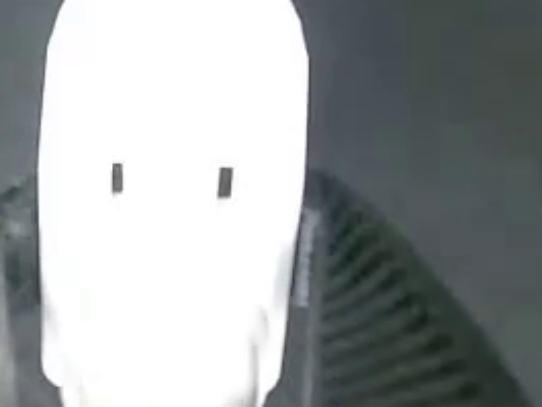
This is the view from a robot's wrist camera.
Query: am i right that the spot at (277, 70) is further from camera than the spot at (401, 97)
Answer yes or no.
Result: no
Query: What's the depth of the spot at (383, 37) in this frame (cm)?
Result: Maybe 17.3 centimetres.
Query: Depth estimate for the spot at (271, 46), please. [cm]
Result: That's 11.8 centimetres.
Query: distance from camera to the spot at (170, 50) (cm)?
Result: About 11.9 centimetres.
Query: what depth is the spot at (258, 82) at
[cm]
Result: Roughly 11.9 centimetres.
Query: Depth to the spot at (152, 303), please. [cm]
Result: Looks like 11.8 centimetres.
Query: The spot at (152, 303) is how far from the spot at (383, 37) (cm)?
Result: They're about 7.9 centimetres apart.
